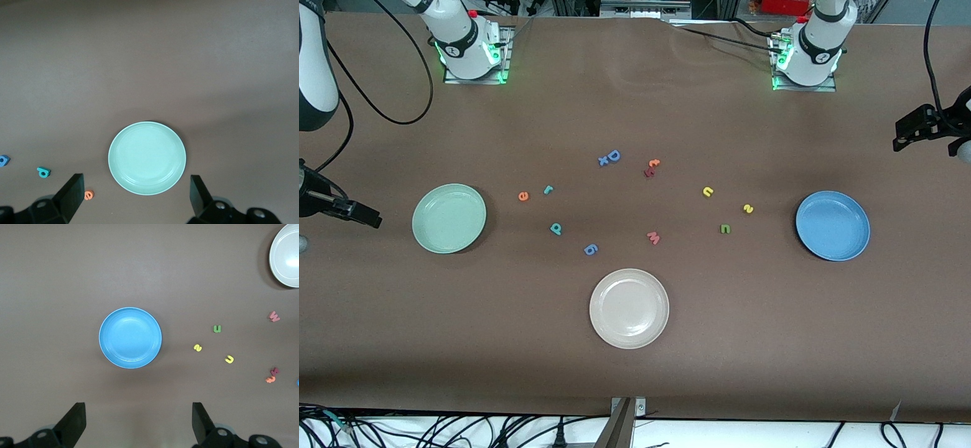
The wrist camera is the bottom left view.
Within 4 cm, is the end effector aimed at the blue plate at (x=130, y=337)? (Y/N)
N.
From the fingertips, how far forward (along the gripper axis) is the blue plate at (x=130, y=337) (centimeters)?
43.2 cm.
